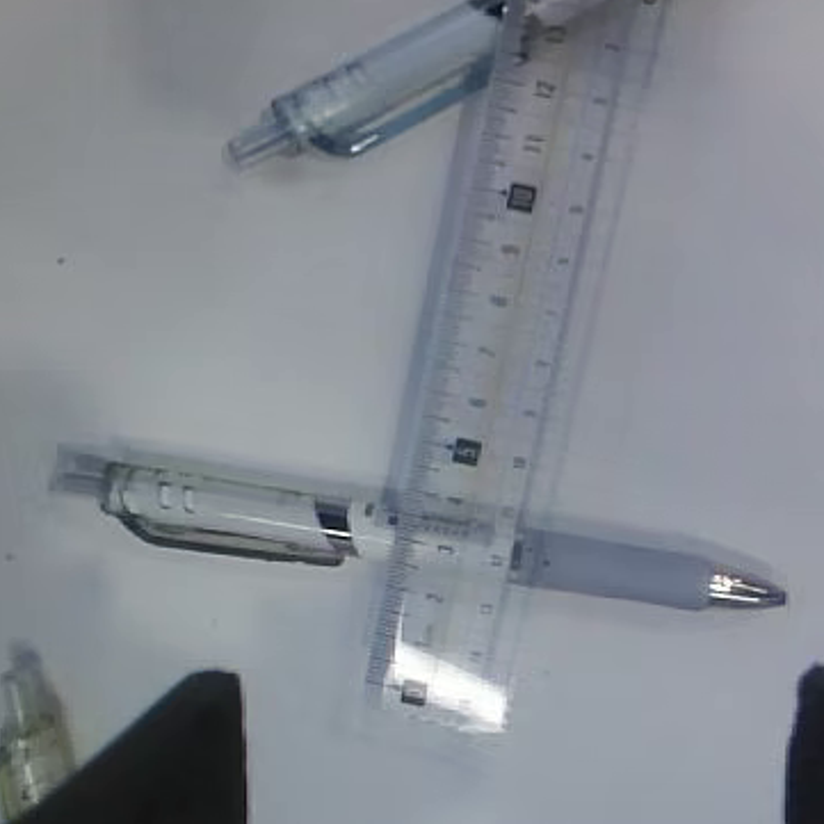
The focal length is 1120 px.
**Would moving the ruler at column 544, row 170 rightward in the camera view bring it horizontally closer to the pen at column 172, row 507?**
No.

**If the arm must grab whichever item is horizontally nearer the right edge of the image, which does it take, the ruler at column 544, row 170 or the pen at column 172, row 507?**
The ruler.

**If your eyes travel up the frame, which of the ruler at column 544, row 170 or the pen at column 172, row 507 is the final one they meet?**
The ruler.

